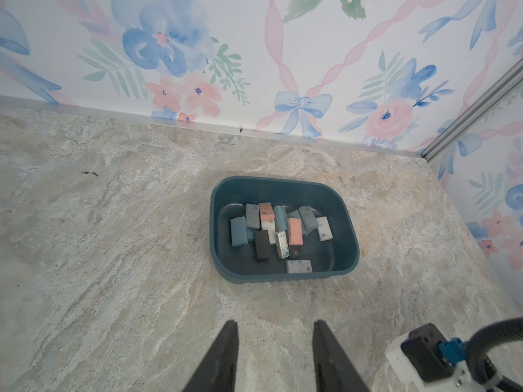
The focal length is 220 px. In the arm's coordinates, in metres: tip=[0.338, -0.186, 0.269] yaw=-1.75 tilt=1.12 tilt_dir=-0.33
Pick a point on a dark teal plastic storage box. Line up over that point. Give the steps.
Dark teal plastic storage box: pixel (333, 256)
Where the gripper would land: (217, 359)
Error right in the picture ~ 0.189 m
Error up in the picture ~ 0.155 m
Picture right, in the arm's axes = (cos(yaw), sin(yaw)) = (cos(-1.75), sin(-1.75)) = (-0.178, -0.984)
Picture up, in the arm's axes = (-sin(yaw), cos(yaw)) = (0.984, -0.178)
Move = error right * picture right + error up * picture up = 0.189 * (-0.178, -0.984) + 0.155 * (0.984, -0.178) = (0.119, -0.214) m
New position = tip + move = (0.338, -0.186) + (0.119, -0.214) = (0.457, -0.400) m
Distance to move = sqrt(0.119**2 + (-0.214)**2) = 0.245 m
Already lined up (within 0.02 m)? 0.245 >= 0.02, so no
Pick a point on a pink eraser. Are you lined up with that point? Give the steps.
Pink eraser: pixel (295, 239)
Where the gripper would land: (217, 359)
Error right in the picture ~ 0.105 m
Error up in the picture ~ 0.163 m
Picture right, in the arm's axes = (cos(yaw), sin(yaw)) = (cos(-1.75), sin(-1.75)) = (-0.178, -0.984)
Picture up, in the arm's axes = (-sin(yaw), cos(yaw)) = (0.984, -0.178)
Move = error right * picture right + error up * picture up = 0.105 * (-0.178, -0.984) + 0.163 * (0.984, -0.178) = (0.142, -0.132) m
New position = tip + move = (0.338, -0.186) + (0.142, -0.132) = (0.480, -0.318) m
Distance to move = sqrt(0.142**2 + (-0.132)**2) = 0.194 m
Lined up (within 0.02 m)? 0.194 >= 0.02, so no
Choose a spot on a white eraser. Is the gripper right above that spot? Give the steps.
White eraser: pixel (324, 227)
Where the gripper would land: (217, 359)
Error right in the picture ~ 0.173 m
Error up in the picture ~ 0.206 m
Picture right, in the arm's axes = (cos(yaw), sin(yaw)) = (cos(-1.75), sin(-1.75)) = (-0.178, -0.984)
Picture up, in the arm's axes = (-sin(yaw), cos(yaw)) = (0.984, -0.178)
Move = error right * picture right + error up * picture up = 0.173 * (-0.178, -0.984) + 0.206 * (0.984, -0.178) = (0.172, -0.207) m
New position = tip + move = (0.338, -0.186) + (0.172, -0.207) = (0.510, -0.393) m
Distance to move = sqrt(0.172**2 + (-0.207)**2) = 0.269 m
Lined up (within 0.02 m)? 0.269 >= 0.02, so no
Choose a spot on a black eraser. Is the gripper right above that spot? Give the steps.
Black eraser: pixel (262, 241)
Where the gripper would land: (217, 359)
Error right in the picture ~ 0.047 m
Error up in the picture ~ 0.156 m
Picture right, in the arm's axes = (cos(yaw), sin(yaw)) = (cos(-1.75), sin(-1.75)) = (-0.178, -0.984)
Picture up, in the arm's axes = (-sin(yaw), cos(yaw)) = (0.984, -0.178)
Move = error right * picture right + error up * picture up = 0.047 * (-0.178, -0.984) + 0.156 * (0.984, -0.178) = (0.145, -0.074) m
New position = tip + move = (0.338, -0.186) + (0.145, -0.074) = (0.483, -0.260) m
Distance to move = sqrt(0.145**2 + (-0.074)**2) = 0.163 m
Lined up (within 0.02 m)? 0.163 >= 0.02, so no
